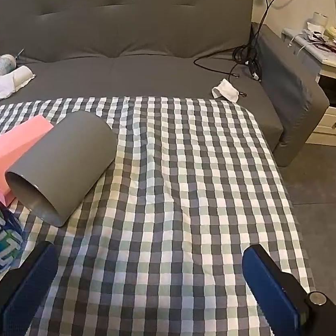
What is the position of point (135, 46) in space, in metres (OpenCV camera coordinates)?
(-0.127, -0.512, 0.954)

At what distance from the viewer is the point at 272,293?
0.257 feet

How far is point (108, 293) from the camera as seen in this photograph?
180 millimetres

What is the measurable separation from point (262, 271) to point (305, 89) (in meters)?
0.709

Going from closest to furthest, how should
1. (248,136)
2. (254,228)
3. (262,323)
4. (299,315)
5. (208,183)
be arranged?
(299,315), (262,323), (254,228), (208,183), (248,136)

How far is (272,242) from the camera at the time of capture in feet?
0.721

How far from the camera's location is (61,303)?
16.6 centimetres

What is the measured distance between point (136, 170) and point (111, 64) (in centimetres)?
78.0

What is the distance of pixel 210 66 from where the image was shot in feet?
3.002

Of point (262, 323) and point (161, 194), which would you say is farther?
point (161, 194)

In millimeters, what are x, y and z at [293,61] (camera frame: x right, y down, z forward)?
(434, -367, 726)

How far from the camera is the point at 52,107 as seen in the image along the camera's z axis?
0.350 meters

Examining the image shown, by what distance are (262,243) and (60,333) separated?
7.70 inches

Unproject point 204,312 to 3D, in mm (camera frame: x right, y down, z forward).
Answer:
(30, 115, 174)

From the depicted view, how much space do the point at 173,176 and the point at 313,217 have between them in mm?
819

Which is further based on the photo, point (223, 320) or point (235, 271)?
point (235, 271)

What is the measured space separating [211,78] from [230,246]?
74.4 centimetres

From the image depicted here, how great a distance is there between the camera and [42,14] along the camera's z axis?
32.49 inches

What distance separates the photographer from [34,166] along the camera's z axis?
18.0cm

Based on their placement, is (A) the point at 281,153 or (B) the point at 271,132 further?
(A) the point at 281,153

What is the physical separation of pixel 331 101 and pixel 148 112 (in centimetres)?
109.4

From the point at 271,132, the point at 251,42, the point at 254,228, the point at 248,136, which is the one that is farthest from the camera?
the point at 251,42

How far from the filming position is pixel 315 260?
2.370ft
